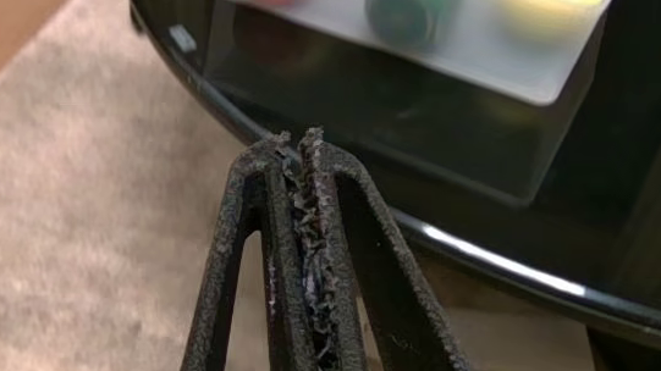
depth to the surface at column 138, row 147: 103.6 centimeters
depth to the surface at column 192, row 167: 101.8 centimeters
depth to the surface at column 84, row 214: 95.0 centimeters
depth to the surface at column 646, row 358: 80.2 centimeters
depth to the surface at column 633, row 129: 49.5 centimeters
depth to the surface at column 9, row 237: 91.3 centimeters
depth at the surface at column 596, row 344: 87.1 centimeters
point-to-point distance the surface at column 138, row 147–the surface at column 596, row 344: 59.6 centimeters
